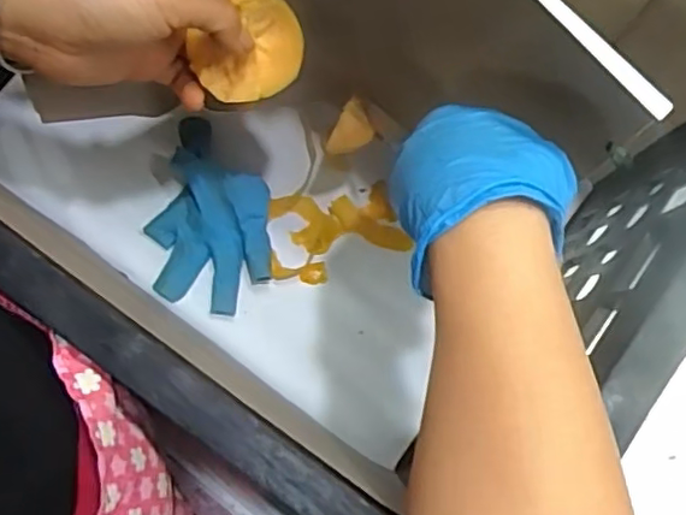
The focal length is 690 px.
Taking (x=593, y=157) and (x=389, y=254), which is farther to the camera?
(x=389, y=254)

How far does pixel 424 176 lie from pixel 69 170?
1.182 feet

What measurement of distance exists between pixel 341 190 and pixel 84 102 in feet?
0.713

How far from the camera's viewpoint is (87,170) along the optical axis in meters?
0.551

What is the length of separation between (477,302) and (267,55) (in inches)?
8.23

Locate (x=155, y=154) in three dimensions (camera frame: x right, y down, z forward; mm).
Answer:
(-152, -83, 556)

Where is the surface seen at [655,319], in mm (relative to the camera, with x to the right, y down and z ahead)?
(135, 27, 295)

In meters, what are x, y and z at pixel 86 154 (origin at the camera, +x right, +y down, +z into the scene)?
(-0.207, -0.083, 0.553)

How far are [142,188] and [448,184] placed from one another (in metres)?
0.338

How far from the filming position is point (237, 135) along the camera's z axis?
1.855 ft

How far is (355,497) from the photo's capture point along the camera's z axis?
276 millimetres

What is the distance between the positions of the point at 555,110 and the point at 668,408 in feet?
0.976

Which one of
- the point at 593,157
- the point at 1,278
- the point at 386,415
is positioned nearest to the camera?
the point at 1,278

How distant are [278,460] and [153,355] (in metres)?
0.067

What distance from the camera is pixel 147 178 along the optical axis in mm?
552

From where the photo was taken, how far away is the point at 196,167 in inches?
20.39

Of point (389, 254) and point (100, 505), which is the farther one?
point (389, 254)

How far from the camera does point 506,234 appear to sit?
0.263 m

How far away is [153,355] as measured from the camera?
28.2 cm

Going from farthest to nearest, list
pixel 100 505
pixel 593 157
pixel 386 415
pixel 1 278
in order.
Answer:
pixel 386 415
pixel 593 157
pixel 1 278
pixel 100 505

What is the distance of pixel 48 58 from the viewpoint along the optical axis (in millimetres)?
326

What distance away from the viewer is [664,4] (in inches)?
14.20

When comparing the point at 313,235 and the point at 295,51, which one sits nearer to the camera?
the point at 295,51
